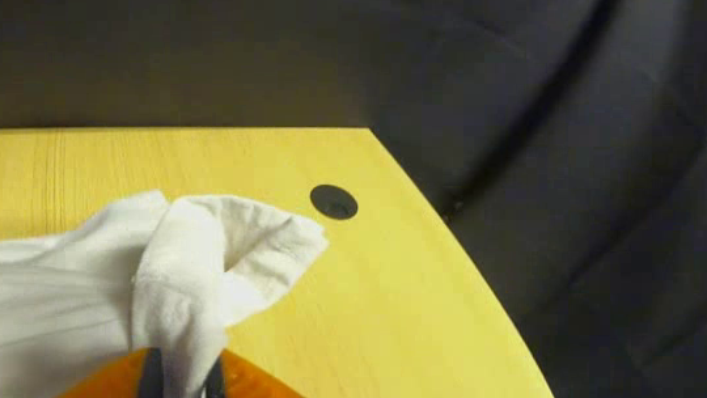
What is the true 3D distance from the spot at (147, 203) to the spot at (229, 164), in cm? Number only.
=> 15.5
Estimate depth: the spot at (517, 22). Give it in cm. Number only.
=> 45.9
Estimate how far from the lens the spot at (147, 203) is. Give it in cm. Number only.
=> 28.6
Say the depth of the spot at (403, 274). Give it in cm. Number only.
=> 42.0
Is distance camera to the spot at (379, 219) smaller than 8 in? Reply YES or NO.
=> NO
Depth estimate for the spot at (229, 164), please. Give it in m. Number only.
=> 0.431
